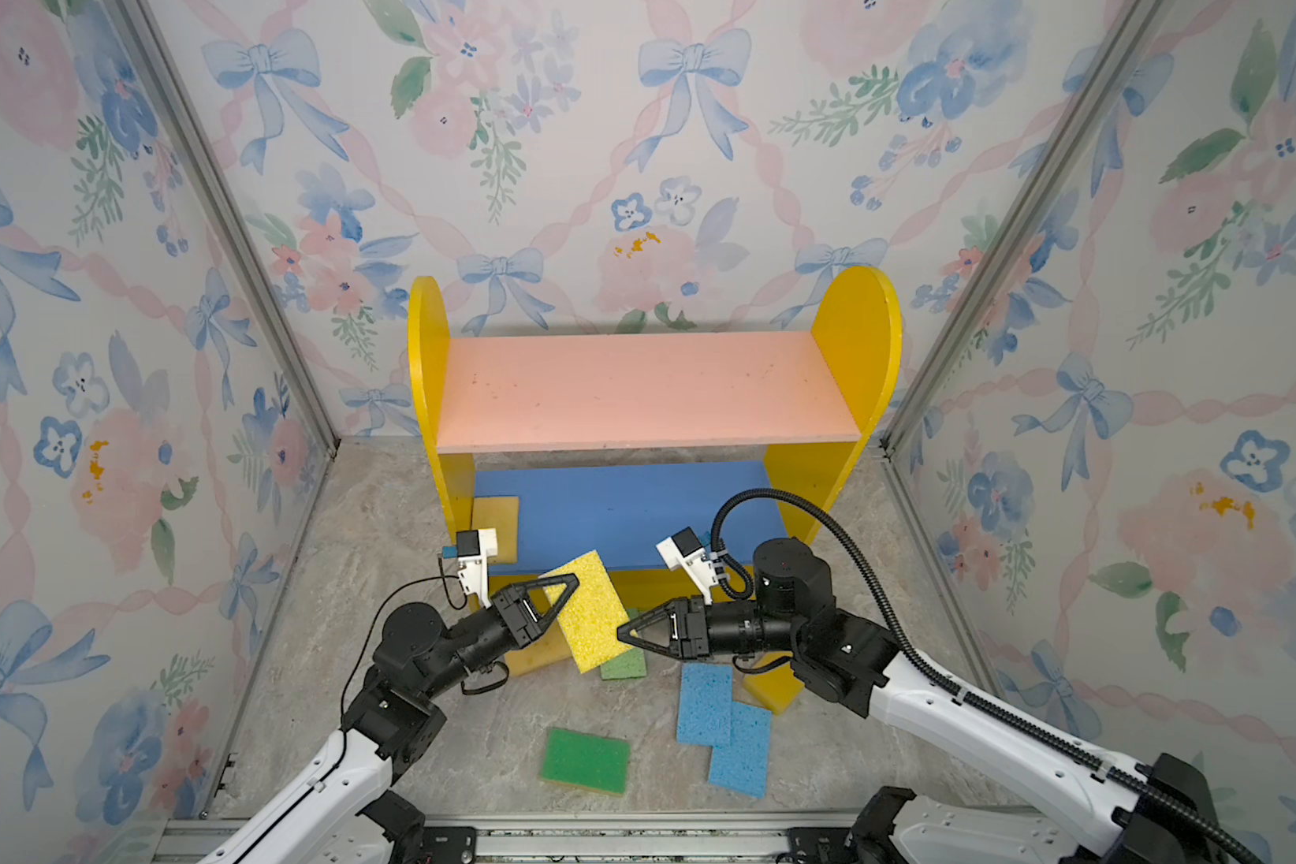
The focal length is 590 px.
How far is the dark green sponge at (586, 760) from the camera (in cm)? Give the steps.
True size ≈ 11.9 cm
Edges: (544, 751), (628, 769)
Size in the image = √((628 - 544)² + (769 - 751)²) = 86 px
Distance = focal length × true size / size in the image = 590 × 11.9 / 86 = 81.6 cm
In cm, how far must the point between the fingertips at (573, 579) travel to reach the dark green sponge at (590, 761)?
30.1
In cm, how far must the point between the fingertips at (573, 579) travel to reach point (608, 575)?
4.1
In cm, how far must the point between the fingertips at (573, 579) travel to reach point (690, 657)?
16.2
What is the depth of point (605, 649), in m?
0.660
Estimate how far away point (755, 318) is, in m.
1.052
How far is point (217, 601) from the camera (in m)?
0.891
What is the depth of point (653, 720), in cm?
87.4
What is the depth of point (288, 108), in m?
0.799
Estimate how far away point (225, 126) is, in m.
0.811
